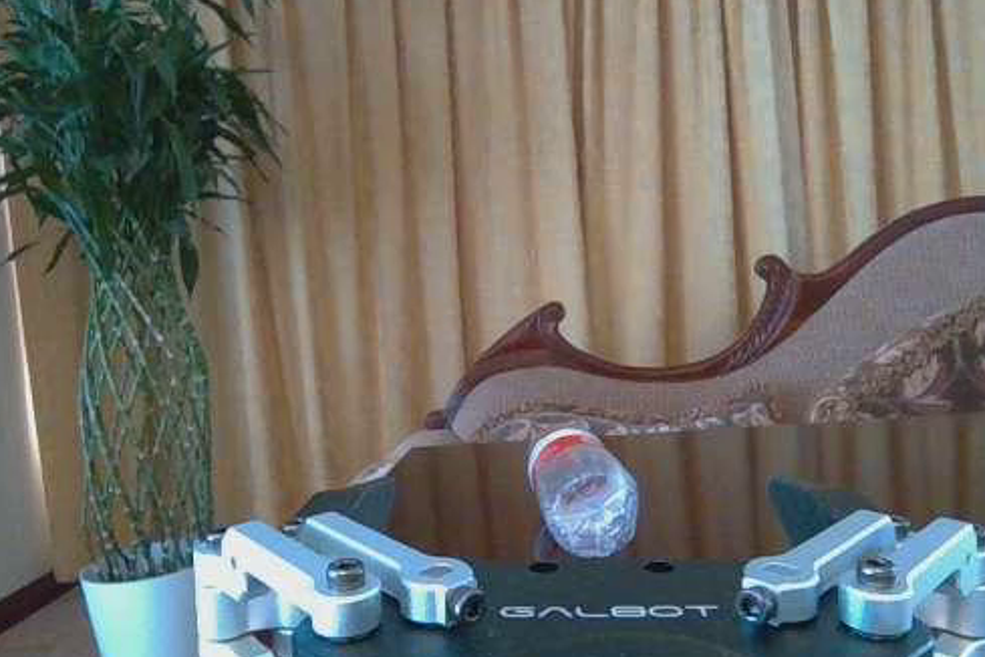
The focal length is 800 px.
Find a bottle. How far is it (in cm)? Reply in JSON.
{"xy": [585, 496], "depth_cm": 50.9}
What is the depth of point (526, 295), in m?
2.569
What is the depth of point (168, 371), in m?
1.954
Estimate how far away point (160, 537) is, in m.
2.031
